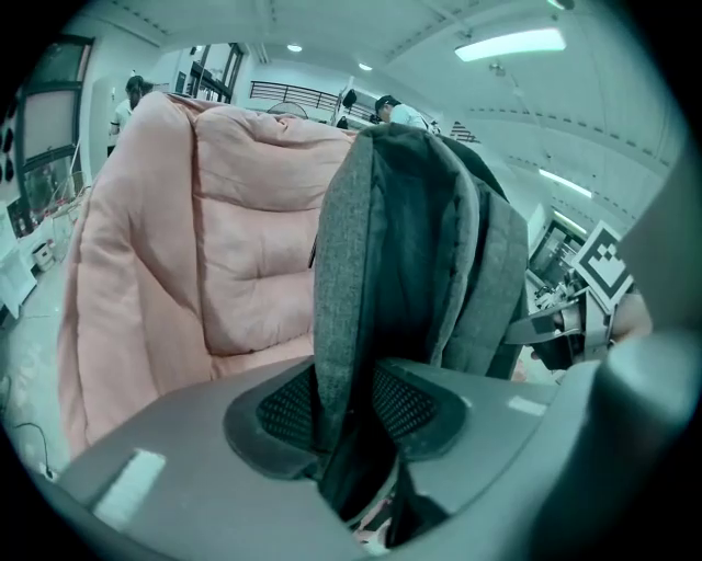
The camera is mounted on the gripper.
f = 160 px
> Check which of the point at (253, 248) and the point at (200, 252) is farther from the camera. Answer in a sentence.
Between the point at (253, 248) and the point at (200, 252), the one lying at greater depth is the point at (253, 248).
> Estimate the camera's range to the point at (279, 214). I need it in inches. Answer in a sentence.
The photo places the point at (279, 214) at a depth of 12.5 inches.
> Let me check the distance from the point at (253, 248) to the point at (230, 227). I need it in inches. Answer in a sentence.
A string stretched from the point at (253, 248) to the point at (230, 227) would measure 2.3 inches.
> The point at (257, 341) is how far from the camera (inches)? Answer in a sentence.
Looking through the camera, the point at (257, 341) is about 10.7 inches away.
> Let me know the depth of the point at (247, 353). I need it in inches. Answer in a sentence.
The range from the camera to the point at (247, 353) is 10.5 inches.
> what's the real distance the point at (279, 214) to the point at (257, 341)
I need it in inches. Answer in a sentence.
The vector from the point at (279, 214) to the point at (257, 341) has a length of 10.1 inches.
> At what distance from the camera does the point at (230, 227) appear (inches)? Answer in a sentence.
Relative to the camera, the point at (230, 227) sits at a depth of 10.1 inches.
